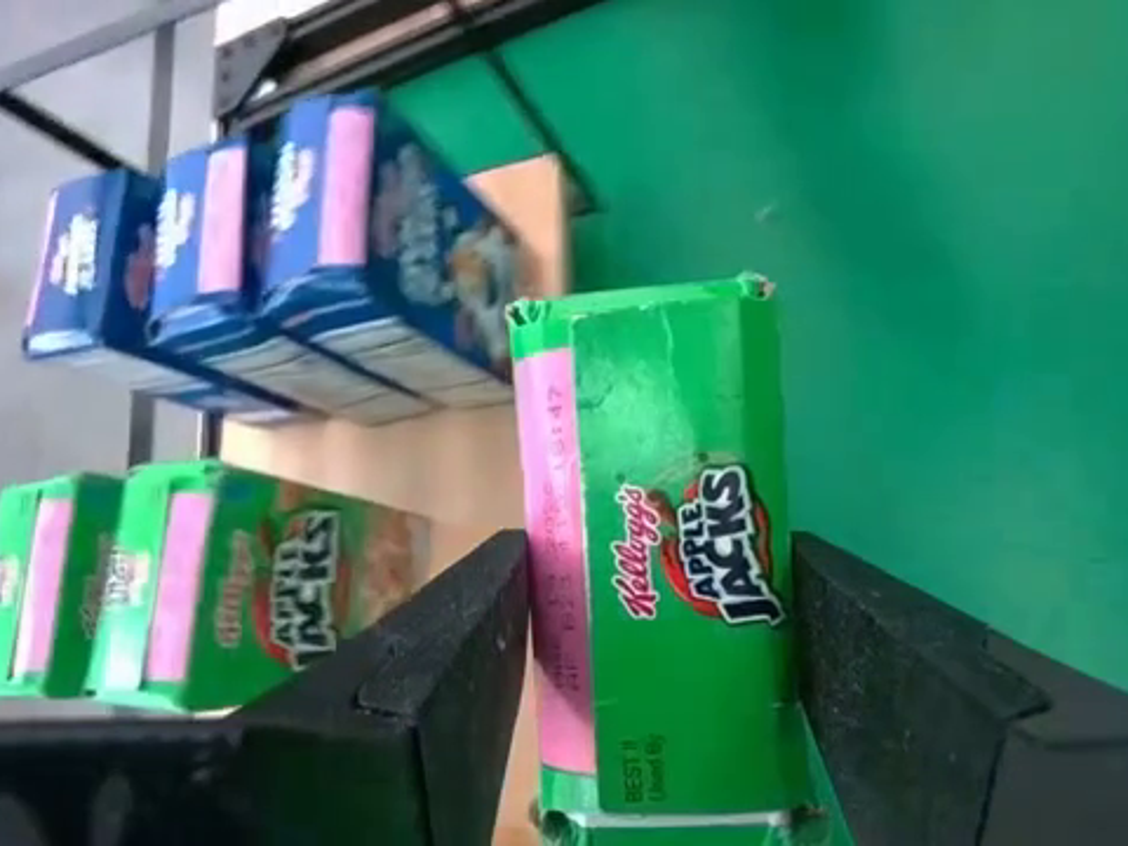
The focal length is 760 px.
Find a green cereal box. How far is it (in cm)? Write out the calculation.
Location: (55, 515)
Endpoints: (19, 694), (61, 477)
Size in pixels = sqrt((61 - 19)**2 + (694 - 477)**2) = 221 px
Actual size ~ 7.0 cm
Depth = focal length * actual size / size in pixels = 760 * 7.0 / 221 = 24.1 cm
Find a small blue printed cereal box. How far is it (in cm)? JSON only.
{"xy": [207, 327], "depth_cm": 25.0}
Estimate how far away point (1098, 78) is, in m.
0.321
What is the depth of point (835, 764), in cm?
8.8
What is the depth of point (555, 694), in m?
0.104
